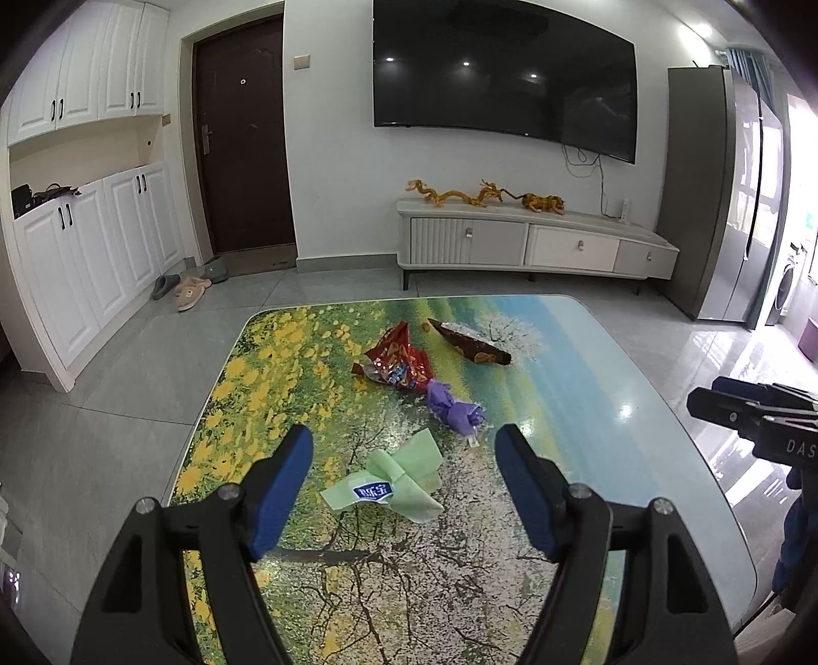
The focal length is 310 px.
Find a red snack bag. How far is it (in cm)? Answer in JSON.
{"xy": [393, 361], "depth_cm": 34.8}
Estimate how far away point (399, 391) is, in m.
0.34
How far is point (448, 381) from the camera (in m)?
0.36
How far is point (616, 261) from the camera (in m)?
1.48
